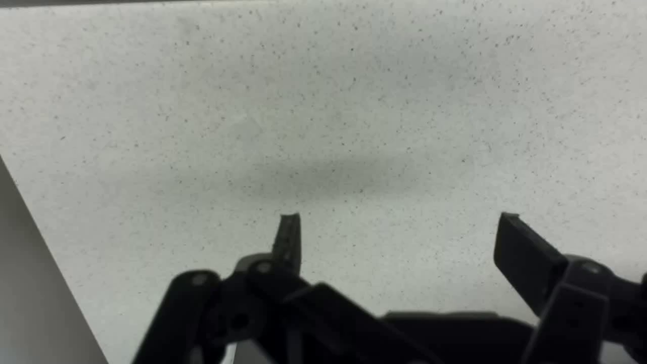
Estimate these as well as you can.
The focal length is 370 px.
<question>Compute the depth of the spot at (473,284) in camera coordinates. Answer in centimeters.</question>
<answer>Depth: 38.4 centimeters.</answer>
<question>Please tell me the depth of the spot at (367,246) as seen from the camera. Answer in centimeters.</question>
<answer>I'd estimate 35.3 centimeters.</answer>
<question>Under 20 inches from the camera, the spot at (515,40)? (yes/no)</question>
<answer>yes</answer>
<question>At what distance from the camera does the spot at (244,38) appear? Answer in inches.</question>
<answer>10.1 inches, roughly.</answer>
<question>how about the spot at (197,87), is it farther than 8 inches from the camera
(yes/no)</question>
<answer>yes</answer>
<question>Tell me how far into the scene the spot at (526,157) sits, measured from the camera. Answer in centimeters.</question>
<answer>Approximately 31.1 centimeters.</answer>
